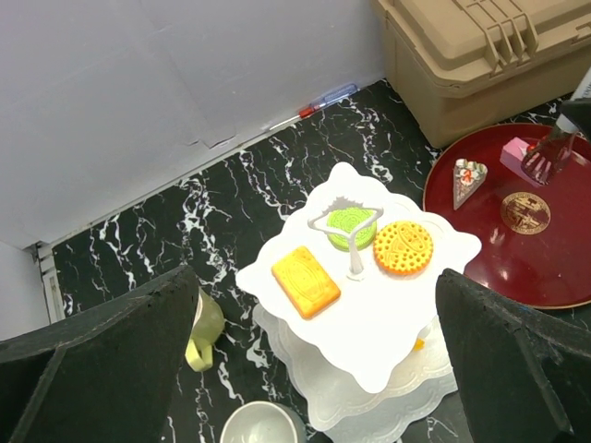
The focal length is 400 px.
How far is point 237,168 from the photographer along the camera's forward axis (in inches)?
28.48

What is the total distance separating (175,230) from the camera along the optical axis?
2.267 ft

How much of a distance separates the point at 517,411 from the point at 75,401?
92 mm

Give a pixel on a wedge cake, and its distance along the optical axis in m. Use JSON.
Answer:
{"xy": [467, 176], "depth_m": 0.579}

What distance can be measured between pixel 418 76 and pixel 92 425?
595mm

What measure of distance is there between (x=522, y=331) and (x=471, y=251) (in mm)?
239

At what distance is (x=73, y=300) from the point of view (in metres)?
0.670

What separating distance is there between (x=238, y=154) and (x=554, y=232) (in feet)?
1.741

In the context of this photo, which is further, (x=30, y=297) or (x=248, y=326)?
(x=30, y=297)

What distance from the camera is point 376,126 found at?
70.2 cm

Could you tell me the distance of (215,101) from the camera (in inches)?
26.80

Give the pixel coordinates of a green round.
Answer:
[349, 226]

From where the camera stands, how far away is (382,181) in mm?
651

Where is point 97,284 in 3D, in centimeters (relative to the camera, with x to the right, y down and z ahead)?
(-32.4, 10.4, 67.4)

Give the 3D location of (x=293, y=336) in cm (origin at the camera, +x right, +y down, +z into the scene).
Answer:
(-0.2, 12.2, 42.6)

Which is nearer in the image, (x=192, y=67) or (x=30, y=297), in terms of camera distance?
(x=192, y=67)

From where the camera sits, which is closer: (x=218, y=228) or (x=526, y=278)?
(x=526, y=278)

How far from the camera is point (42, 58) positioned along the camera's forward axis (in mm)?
524

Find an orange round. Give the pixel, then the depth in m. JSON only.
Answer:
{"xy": [402, 247], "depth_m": 0.317}

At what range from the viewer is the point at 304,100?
0.751 m

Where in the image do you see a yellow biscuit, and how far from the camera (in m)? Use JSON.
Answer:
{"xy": [305, 281], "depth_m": 0.323}
